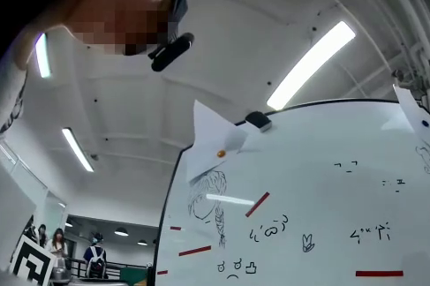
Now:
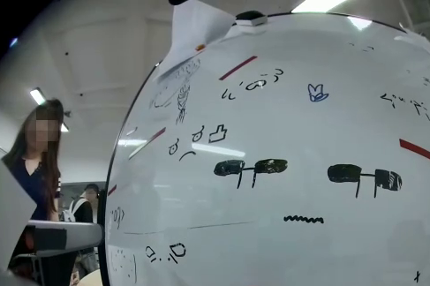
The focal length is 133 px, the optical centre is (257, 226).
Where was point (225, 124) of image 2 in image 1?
[255, 262]
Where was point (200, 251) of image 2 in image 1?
out of view
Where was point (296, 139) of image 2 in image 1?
[294, 280]
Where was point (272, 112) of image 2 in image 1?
[281, 259]
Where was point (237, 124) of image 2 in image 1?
[262, 264]
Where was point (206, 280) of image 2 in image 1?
out of view
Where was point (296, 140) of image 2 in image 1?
[294, 280]
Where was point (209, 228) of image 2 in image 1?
out of view
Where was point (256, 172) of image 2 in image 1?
out of view
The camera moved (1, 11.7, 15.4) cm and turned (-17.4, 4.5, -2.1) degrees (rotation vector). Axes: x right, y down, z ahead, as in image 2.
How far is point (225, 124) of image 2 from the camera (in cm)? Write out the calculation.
Same point in image 1: (255, 262)
Lens distortion: too large to triangulate
Depth by eye ≈ 14.0 cm
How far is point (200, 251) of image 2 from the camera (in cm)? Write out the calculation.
Same point in image 1: out of view, so can't triangulate
Depth by eye ≈ 14.4 cm
